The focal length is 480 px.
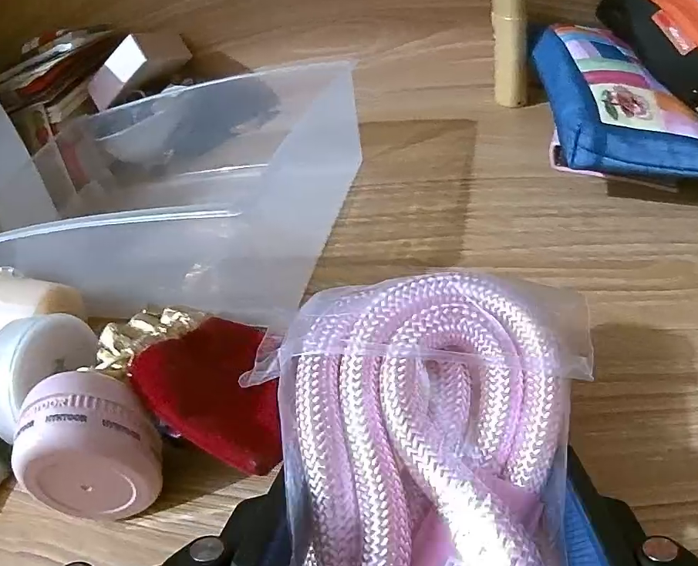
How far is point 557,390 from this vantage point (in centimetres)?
9.7

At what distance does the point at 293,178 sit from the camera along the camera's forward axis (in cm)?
20.7

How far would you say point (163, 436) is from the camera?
17.6 centimetres

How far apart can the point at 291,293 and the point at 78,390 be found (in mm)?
102

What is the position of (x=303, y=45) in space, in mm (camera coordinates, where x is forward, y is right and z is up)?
(375, -46, 206)

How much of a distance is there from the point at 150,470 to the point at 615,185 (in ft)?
0.90

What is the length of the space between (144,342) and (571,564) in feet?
0.52

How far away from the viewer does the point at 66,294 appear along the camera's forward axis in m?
0.22

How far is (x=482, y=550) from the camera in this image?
0.08 meters

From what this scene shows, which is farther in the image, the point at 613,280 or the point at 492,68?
the point at 492,68

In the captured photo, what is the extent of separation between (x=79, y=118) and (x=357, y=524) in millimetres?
389

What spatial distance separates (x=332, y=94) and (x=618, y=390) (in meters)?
0.20

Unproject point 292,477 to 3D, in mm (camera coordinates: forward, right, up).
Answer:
(96, -13, -41)

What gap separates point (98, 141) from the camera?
0.35 meters

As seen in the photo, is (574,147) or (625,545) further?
(574,147)

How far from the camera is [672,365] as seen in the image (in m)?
0.15

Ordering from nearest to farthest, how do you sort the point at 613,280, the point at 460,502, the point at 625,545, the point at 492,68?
the point at 625,545 → the point at 460,502 → the point at 613,280 → the point at 492,68

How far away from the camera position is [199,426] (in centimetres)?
14.2

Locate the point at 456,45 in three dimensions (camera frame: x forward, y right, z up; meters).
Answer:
(0.353, 0.080, 0.200)

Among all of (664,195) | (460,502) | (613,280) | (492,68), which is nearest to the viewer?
(460,502)

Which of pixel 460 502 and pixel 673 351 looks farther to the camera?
pixel 673 351

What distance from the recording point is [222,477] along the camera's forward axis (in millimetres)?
166

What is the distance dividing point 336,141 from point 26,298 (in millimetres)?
184
